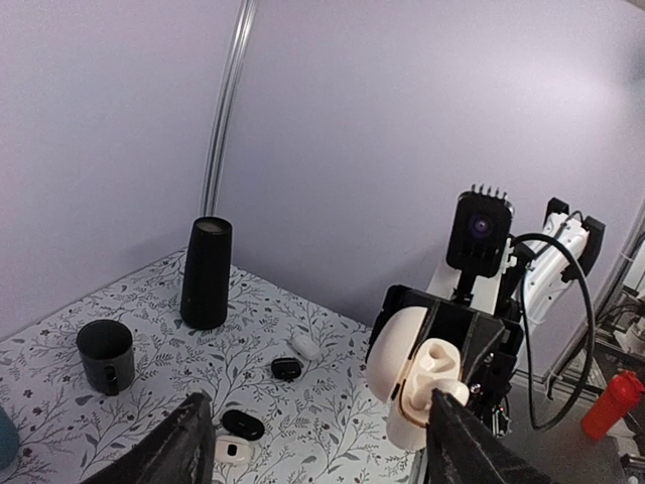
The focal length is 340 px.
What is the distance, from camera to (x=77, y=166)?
1.641 ft

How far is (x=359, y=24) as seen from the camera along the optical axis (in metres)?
0.653

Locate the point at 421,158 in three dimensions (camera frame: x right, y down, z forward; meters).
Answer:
(0.215, -0.165, 0.691)

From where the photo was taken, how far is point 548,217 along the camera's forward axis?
1.336 feet

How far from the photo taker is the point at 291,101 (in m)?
0.763

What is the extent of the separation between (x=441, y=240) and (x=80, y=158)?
742 mm

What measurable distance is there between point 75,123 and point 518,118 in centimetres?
82.9

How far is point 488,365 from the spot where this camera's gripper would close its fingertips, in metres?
0.145

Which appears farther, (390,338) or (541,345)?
(541,345)

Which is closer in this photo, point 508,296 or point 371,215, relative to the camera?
point 508,296

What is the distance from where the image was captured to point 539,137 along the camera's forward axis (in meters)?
0.582

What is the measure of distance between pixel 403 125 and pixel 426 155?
0.264ft

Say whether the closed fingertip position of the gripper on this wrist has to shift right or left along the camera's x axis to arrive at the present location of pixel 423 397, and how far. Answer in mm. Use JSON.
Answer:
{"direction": "right", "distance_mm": 38}

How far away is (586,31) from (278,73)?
0.707 metres

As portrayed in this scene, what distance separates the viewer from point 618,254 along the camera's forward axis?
1.856ft

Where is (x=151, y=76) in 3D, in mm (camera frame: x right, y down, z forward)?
(-333, -320, 577)

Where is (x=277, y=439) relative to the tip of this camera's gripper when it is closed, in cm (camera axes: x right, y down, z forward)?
(-6.4, 25.5, 36.8)

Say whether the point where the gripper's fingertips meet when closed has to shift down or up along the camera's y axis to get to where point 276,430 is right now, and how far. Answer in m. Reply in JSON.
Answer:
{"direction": "down", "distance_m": 0.248}

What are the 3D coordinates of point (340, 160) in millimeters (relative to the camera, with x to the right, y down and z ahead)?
(46, -172, 760)

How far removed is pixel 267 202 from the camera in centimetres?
86.0

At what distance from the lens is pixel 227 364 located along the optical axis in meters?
0.577

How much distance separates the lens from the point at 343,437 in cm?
49.3

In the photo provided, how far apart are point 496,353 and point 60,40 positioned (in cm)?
66.2

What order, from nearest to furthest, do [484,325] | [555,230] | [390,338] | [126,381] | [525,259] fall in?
[390,338] → [484,325] → [525,259] → [555,230] → [126,381]

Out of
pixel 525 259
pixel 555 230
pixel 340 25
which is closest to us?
pixel 525 259

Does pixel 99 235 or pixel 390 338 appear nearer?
pixel 390 338

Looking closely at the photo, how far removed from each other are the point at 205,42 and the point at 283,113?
0.254m
